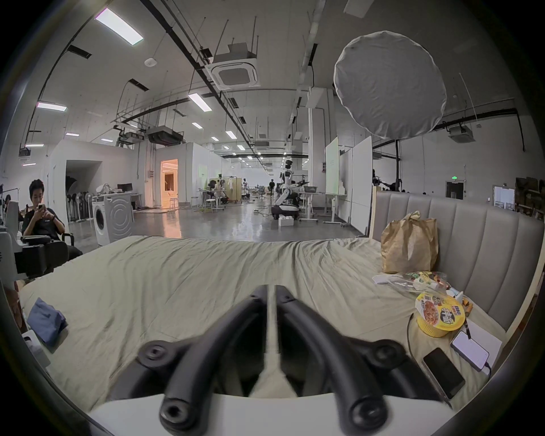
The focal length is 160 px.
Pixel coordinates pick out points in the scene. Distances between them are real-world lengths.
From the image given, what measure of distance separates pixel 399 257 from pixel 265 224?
328.8 centimetres

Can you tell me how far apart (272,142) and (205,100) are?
4130mm

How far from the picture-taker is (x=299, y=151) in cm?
695.1

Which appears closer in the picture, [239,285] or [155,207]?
[239,285]

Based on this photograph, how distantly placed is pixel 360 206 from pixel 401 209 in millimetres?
2281

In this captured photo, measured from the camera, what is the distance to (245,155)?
702.6 cm

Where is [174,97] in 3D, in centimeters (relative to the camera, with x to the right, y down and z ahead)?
(-331.4, -408.1, 376.6)

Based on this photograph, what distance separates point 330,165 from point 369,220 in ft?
7.24

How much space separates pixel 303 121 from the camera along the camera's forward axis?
618.3cm

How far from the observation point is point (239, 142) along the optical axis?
7.15 meters

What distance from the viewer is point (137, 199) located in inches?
212.23

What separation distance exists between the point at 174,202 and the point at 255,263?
6.85 meters

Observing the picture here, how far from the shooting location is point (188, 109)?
5244 millimetres

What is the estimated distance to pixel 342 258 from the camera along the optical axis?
757mm

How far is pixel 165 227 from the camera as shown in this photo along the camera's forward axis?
11.042 feet

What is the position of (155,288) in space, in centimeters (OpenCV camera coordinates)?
(-42.5, 25.7, 45.1)

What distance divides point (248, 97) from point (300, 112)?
2.28m

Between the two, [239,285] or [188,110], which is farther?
[188,110]

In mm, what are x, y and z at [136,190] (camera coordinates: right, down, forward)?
(-6072, -1255, 5419)

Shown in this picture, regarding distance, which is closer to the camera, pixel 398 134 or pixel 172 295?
pixel 172 295

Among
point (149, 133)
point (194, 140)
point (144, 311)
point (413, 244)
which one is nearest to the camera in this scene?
point (144, 311)

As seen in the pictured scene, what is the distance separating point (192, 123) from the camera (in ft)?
20.06

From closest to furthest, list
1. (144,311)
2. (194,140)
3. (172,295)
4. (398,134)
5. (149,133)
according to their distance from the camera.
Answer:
(144,311), (172,295), (398,134), (149,133), (194,140)
